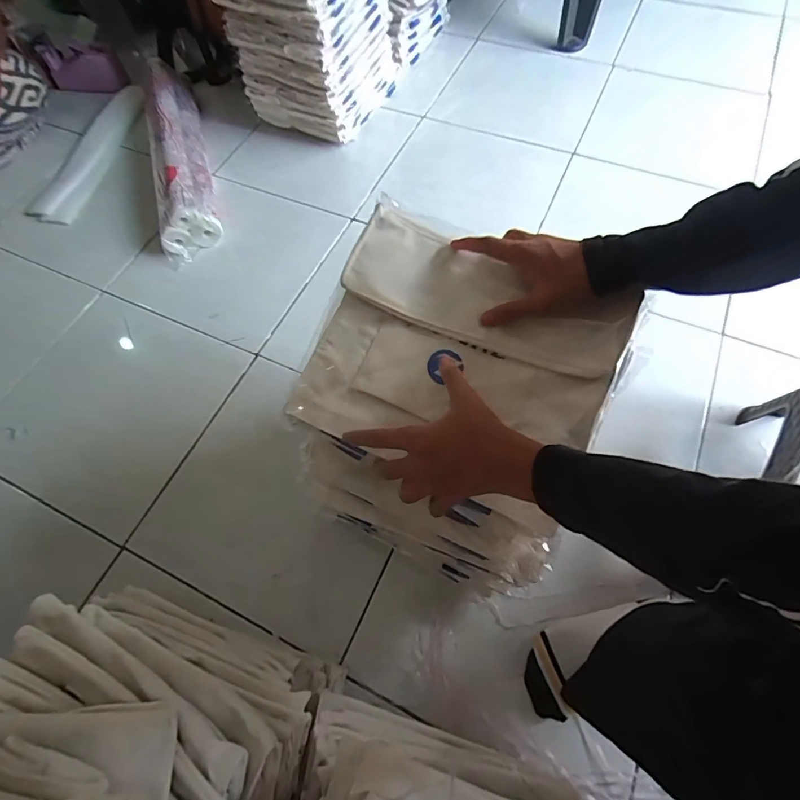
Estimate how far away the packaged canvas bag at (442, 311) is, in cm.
43.5
